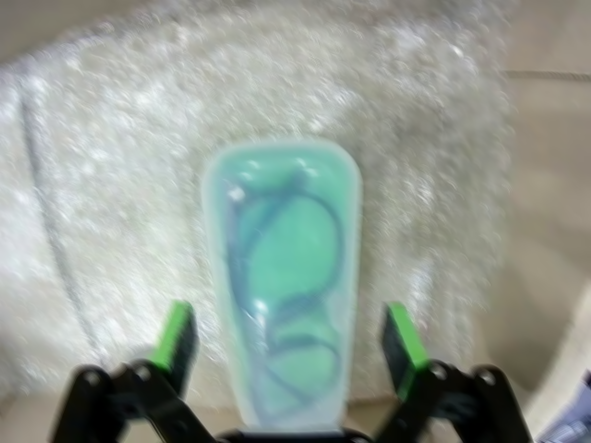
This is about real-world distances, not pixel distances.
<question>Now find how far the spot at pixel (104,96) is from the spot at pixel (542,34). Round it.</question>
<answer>17 cm.</answer>
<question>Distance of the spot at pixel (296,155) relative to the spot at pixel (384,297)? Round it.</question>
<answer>9 cm.</answer>
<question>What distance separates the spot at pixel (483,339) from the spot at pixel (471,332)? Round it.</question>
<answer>1 cm.</answer>
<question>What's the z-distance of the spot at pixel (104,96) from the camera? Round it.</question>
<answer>13 cm.</answer>
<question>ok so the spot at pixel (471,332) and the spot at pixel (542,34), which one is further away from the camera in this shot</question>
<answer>The spot at pixel (471,332).</answer>
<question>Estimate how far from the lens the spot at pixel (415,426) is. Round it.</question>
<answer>7 cm.</answer>
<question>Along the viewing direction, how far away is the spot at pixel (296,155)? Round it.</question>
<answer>12 cm.</answer>
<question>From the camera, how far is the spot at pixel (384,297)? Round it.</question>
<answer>16 cm.</answer>
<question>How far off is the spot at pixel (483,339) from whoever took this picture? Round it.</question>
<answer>12 cm.</answer>
